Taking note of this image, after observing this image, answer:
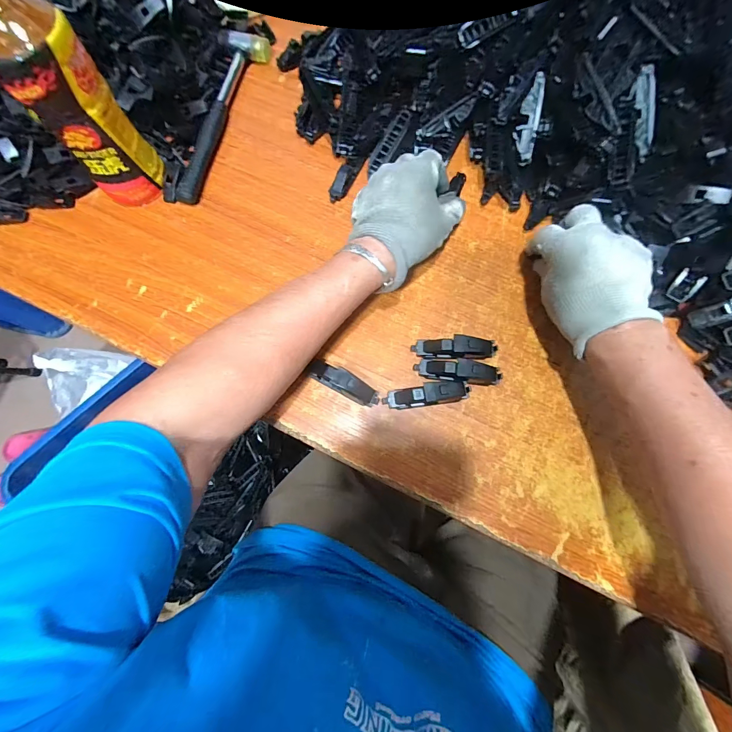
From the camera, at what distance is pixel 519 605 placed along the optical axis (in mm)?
405

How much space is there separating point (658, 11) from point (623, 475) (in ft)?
1.37

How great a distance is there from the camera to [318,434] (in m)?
0.33

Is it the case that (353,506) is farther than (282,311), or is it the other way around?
(353,506)

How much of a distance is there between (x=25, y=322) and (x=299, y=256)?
102.0 centimetres

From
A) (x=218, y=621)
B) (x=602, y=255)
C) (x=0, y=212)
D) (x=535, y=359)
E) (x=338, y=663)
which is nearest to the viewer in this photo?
(x=218, y=621)

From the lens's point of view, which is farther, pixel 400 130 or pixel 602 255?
pixel 400 130

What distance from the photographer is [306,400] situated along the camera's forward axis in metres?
0.34

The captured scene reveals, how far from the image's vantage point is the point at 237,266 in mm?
375

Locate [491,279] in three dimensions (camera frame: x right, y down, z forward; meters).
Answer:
(0.134, -0.093, 0.369)

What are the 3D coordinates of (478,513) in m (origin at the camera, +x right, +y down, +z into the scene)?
(0.101, 0.131, 0.309)

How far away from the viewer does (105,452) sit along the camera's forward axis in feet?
0.62

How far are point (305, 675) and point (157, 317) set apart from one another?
334 millimetres

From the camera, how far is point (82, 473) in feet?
0.58

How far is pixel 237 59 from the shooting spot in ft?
1.39

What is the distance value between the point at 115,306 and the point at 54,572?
30.0 centimetres

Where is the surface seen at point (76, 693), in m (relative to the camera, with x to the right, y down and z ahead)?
(-0.105, 0.119, 0.126)

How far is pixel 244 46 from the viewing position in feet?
1.40

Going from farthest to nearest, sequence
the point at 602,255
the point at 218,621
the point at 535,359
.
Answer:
the point at 535,359 → the point at 602,255 → the point at 218,621

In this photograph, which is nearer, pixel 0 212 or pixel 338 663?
pixel 338 663

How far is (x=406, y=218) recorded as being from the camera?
0.30m

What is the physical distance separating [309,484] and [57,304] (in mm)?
333

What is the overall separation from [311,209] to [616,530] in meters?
0.44
